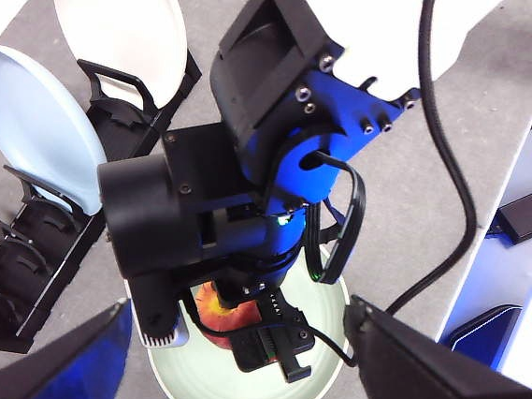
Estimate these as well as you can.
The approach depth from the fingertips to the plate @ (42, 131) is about 37.6 cm.
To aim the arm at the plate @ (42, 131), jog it 22.4 cm to the left and 0.2 cm up.
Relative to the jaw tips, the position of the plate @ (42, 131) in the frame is higher.
